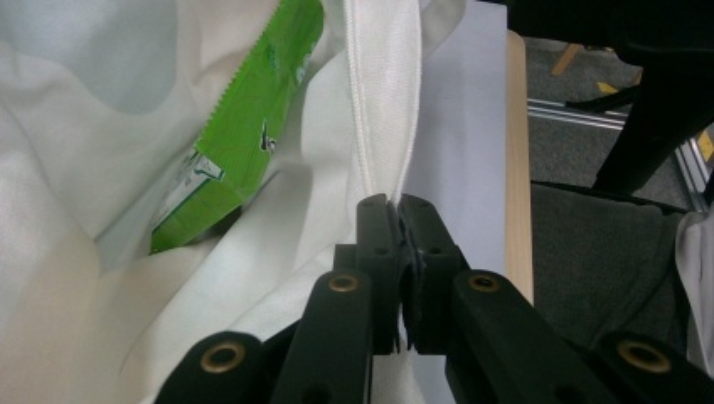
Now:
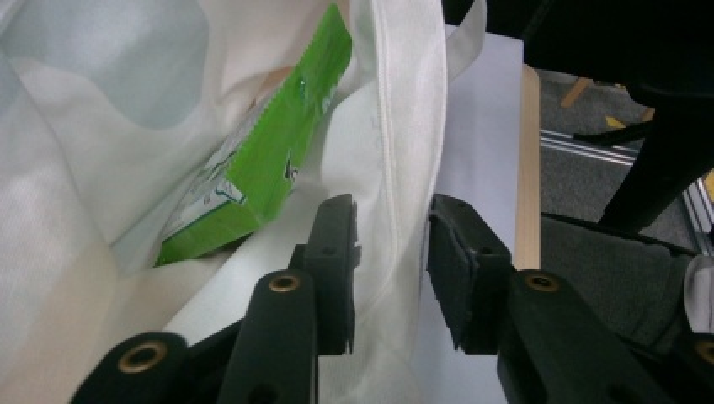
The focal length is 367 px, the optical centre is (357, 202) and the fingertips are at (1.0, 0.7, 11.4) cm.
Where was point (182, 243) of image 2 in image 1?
[171, 230]
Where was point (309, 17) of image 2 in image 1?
out of view
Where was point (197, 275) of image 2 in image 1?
[188, 261]
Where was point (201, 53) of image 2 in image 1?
[172, 31]
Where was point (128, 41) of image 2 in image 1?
[97, 22]
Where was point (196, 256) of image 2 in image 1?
[185, 243]
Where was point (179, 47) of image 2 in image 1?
[149, 26]
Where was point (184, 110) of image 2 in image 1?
[161, 93]
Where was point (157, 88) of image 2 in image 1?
[130, 73]
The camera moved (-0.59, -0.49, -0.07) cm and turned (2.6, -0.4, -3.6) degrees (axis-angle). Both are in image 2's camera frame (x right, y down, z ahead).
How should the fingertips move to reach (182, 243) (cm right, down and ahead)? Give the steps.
Same point in image 1: (171, 230)
Lens distortion: small, but the parallax is too slight for a reliable depth
Depth by eye ≈ 20.4 cm
Right of the camera = (x - centre x) * depth / focal length = (182 - 357) * 20.4 / 367 = -9.7 cm
Down from the camera = (y - centre y) * depth / focal length = (243 - 202) * 20.4 / 367 = 2.3 cm
Offset = (right, down, depth) - fingertips = (-9.7, 2.3, 20.4) - (1.0, 0.7, 11.4) = (-10.7, 1.6, 9.0) cm
Between the fingers? no
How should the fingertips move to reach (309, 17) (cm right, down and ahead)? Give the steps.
Same point in image 1: out of view, so can't triangulate
Depth by eye ≈ 27.9 cm
Right of the camera = (x - centre x) * depth / focal length = (309 - 357) * 27.9 / 367 = -3.6 cm
Down from the camera = (y - centre y) * depth / focal length = (17 - 202) * 27.9 / 367 = -14.1 cm
Offset = (right, down, depth) - fingertips = (-3.6, -14.1, 27.9) - (1.0, 0.7, 11.4) = (-4.6, -14.8, 16.5) cm
Between the fingers? no
